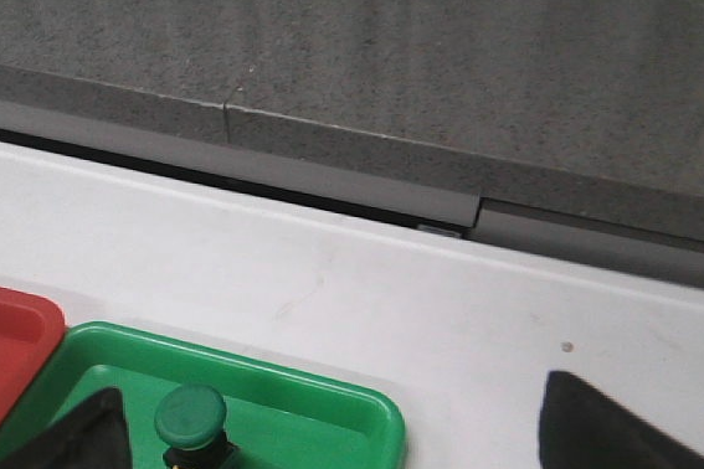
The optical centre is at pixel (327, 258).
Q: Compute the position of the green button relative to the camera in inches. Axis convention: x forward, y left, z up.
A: (13.1, 2.9, -3.3)
